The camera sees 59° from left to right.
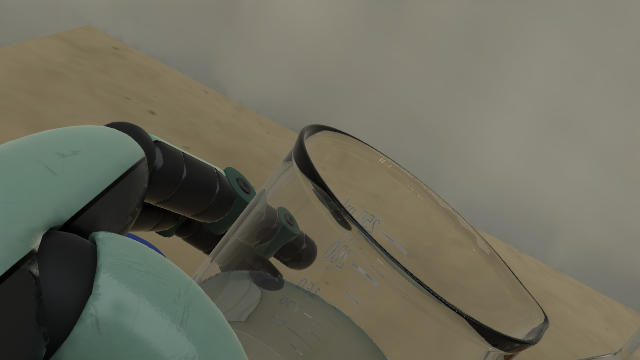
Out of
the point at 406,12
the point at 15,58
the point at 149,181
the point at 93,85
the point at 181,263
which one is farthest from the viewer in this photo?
the point at 406,12

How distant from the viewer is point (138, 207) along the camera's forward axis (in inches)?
4.02

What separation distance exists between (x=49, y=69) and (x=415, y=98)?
1.357ft

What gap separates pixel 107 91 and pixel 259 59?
0.240m

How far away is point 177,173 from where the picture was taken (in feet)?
0.417

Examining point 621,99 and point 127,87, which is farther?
point 621,99

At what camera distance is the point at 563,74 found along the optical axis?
0.692 m

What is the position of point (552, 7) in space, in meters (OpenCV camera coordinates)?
(0.270, -0.201, 0.665)

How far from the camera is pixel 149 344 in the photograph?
74mm

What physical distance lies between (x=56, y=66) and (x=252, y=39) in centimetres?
25.7

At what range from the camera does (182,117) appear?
1.702 ft

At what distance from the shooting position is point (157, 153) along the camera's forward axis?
12.3cm

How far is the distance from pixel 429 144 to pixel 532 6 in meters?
0.199

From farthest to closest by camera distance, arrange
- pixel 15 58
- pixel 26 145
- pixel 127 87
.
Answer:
pixel 127 87
pixel 15 58
pixel 26 145

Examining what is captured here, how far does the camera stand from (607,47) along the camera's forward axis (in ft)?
2.234

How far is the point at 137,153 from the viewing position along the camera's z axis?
10.8cm

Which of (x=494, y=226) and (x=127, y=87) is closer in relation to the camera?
(x=127, y=87)

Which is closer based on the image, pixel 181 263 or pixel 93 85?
pixel 181 263

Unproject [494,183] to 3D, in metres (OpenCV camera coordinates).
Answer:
(0.226, 0.005, 0.742)

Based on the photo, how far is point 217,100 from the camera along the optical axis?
2.031 ft

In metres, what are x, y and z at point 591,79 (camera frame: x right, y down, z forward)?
(0.330, -0.122, 0.694)

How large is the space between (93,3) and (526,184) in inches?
22.68

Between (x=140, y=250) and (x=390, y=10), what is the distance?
2.067 ft
